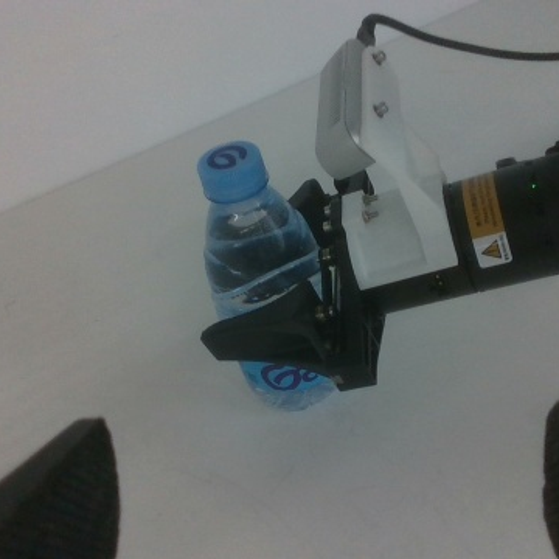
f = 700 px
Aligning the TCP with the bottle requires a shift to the left.
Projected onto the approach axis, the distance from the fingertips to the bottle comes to 0.220 metres.
